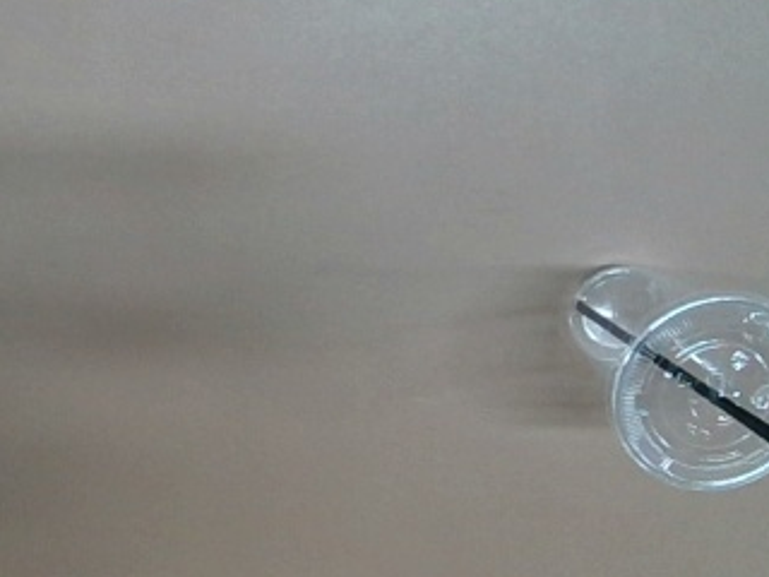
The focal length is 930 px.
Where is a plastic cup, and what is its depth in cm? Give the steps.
Pixel: (714, 373)
Edges: (666, 481), (710, 294)
Span in pixels = sqrt((710 - 666)**2 + (481 - 294)**2) = 192 px
True span ~ 9.4 cm
Distance from the camera = focal length * true span / span in pixels = 930 * 9.4 / 192 = 45.5 cm
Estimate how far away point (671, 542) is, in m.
0.610
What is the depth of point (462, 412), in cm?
59.1
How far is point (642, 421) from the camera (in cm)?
44.6
